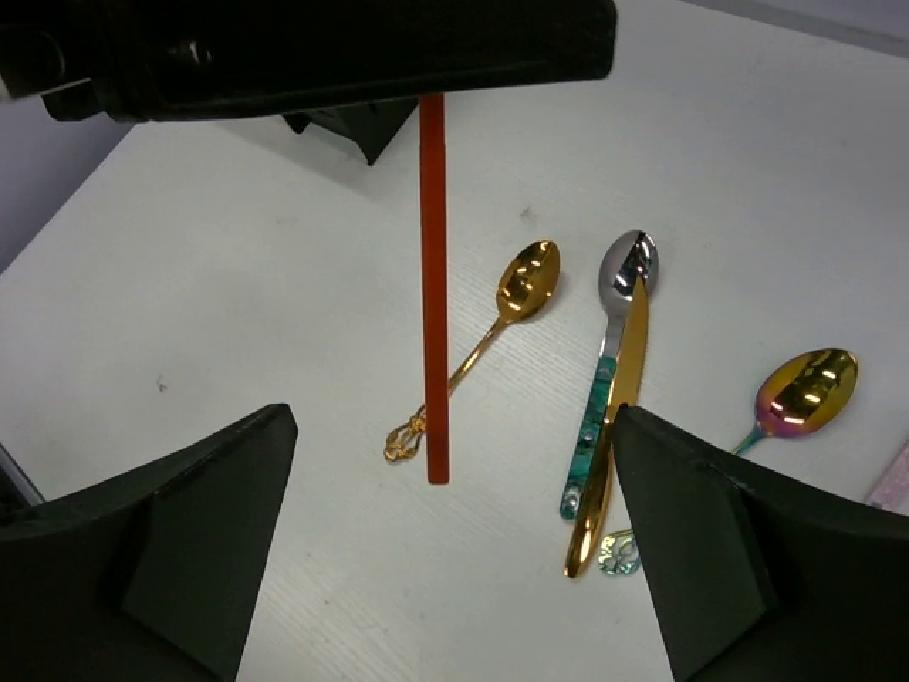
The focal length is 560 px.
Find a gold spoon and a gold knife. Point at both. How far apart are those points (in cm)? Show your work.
Gold spoon: at (529, 283), depth ≈ 41.6 cm
Gold knife: at (629, 363), depth ≈ 39.5 cm
Difference across the image ≈ 9.0 cm
Depth difference = 41.6 - 39.5 = 2.1 cm
Distance = sqrt(difference across the image^2 + depth difference^2) = sqrt(9.0^2 + 2.1^2) = 9.2 cm
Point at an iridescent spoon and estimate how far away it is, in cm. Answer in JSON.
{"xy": [810, 390], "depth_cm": 33.9}
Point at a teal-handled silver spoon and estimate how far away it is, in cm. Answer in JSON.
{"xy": [632, 256], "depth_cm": 40.2}
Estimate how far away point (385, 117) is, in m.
0.514
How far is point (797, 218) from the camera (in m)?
0.407
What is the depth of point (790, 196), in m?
0.414
